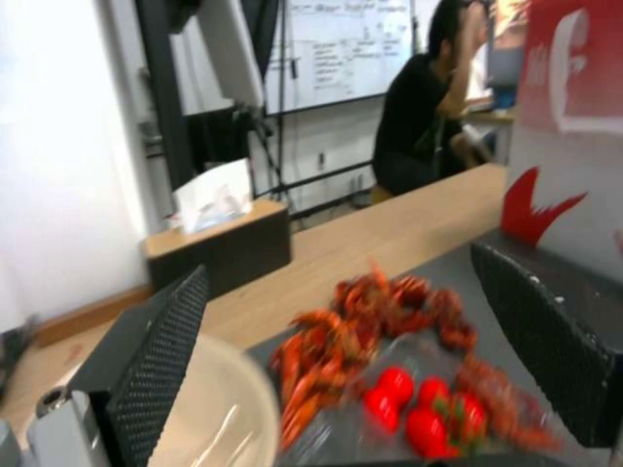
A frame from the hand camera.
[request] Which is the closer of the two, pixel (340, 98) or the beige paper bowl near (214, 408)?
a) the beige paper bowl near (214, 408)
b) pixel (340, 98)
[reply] a) the beige paper bowl near (214, 408)
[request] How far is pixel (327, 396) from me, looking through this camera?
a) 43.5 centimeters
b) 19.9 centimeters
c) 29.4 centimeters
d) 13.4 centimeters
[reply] c) 29.4 centimeters
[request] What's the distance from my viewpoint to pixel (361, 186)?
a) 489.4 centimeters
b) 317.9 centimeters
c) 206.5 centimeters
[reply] b) 317.9 centimeters
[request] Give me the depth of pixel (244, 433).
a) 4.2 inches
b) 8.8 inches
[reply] b) 8.8 inches
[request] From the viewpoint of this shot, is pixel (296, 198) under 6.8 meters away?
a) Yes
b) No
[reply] a) Yes
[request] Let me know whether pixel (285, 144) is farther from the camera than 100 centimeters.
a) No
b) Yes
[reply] b) Yes
